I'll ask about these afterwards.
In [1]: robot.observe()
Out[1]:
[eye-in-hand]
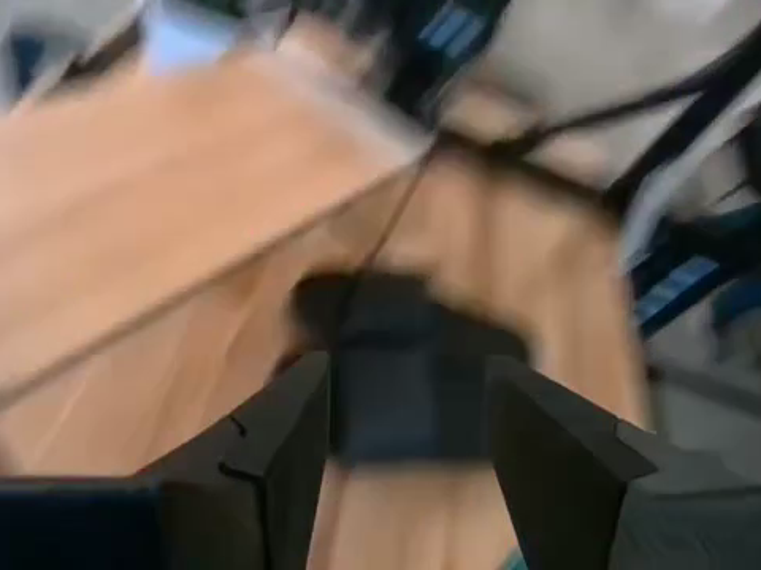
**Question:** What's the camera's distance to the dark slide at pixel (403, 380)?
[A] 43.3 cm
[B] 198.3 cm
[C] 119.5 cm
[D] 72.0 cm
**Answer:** [A] 43.3 cm

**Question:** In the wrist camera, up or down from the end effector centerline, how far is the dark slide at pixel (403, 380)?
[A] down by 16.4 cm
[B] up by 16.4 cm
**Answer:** [A] down by 16.4 cm

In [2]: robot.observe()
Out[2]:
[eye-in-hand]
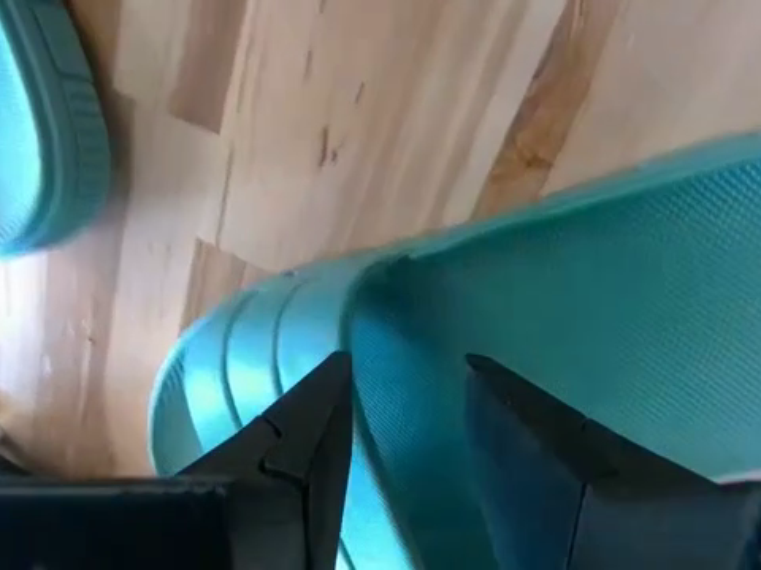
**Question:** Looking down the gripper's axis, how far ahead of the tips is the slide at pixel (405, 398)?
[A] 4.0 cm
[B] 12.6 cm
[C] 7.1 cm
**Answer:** [A] 4.0 cm

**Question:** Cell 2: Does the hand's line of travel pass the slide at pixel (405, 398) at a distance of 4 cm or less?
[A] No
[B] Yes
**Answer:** [B] Yes

